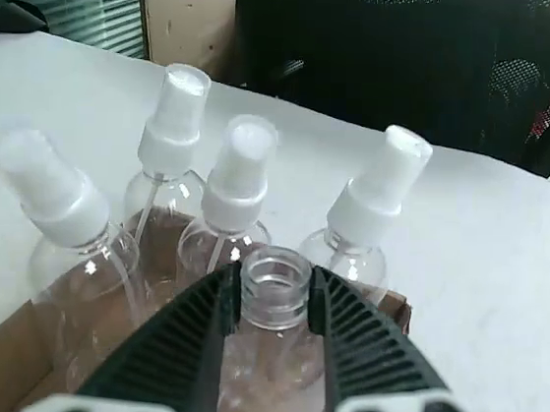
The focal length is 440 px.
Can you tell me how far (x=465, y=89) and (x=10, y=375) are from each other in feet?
1.536

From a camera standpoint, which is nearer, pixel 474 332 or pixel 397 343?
pixel 397 343

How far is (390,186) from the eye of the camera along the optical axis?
6.19 inches

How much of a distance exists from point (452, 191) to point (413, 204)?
0.049 m

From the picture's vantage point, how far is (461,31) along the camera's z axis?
0.429 meters

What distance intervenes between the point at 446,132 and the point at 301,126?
0.606 feet

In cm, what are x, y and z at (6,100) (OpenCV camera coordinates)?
(-25.0, -9.8, 42.6)

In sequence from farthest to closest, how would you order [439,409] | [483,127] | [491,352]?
[483,127] > [491,352] > [439,409]

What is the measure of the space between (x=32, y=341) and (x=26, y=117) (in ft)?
0.885

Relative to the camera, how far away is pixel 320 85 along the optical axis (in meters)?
0.555

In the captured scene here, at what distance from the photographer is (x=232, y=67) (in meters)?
1.426

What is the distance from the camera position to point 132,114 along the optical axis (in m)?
0.432

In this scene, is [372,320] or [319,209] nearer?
[372,320]

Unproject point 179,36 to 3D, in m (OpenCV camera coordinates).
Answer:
(-0.240, -0.427, 1.137)

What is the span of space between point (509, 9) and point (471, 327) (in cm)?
29.1

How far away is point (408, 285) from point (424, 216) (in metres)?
0.083

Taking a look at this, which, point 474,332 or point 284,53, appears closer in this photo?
point 474,332

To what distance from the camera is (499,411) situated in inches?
9.27

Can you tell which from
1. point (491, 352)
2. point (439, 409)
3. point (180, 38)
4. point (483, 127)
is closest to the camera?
point (439, 409)

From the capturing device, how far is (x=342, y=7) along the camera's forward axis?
1.541 ft

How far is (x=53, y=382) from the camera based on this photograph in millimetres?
219

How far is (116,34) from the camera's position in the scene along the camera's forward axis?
966mm

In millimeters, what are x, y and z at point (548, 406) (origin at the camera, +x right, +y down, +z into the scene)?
(152, 112, 241)
